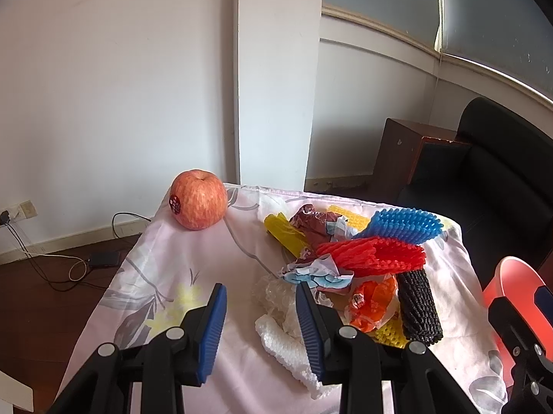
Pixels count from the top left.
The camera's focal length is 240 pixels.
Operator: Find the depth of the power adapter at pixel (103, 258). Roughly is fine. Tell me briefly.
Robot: Around 867 mm.
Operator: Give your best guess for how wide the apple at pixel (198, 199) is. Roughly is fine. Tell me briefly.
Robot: Approximately 79 mm.
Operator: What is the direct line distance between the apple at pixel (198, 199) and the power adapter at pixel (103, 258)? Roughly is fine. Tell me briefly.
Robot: Just about 865 mm.
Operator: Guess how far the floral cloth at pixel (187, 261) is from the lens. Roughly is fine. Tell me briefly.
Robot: That's 280 mm.
